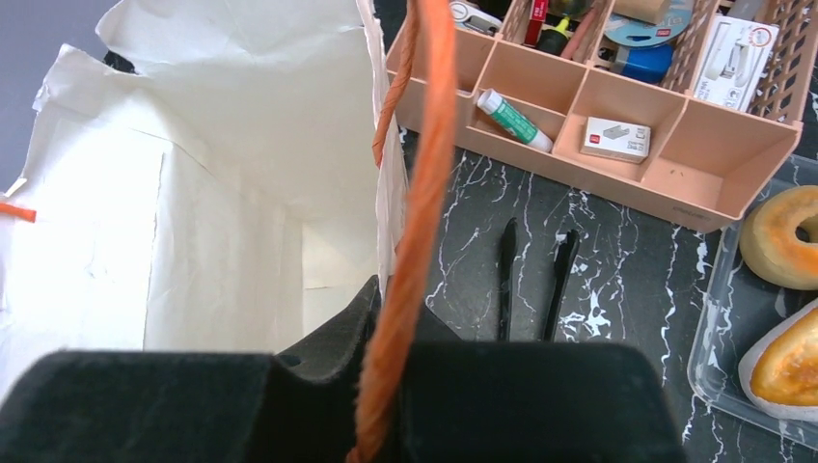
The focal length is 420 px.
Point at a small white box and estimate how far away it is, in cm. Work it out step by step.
Pixel: (617, 140)
Endpoints: (585, 134), (648, 146)
Span in the image = sqrt((648 - 585)**2 + (146 - 134)**2) = 64 px
True span ~ 5.6 cm
Distance from the camera = focal length * true span / span in the image = 420 * 5.6 / 64 = 36.8 cm
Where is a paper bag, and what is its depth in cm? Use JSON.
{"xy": [211, 195], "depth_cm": 21.8}
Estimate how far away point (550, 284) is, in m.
0.382
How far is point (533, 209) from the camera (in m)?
0.403
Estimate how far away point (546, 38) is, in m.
0.431
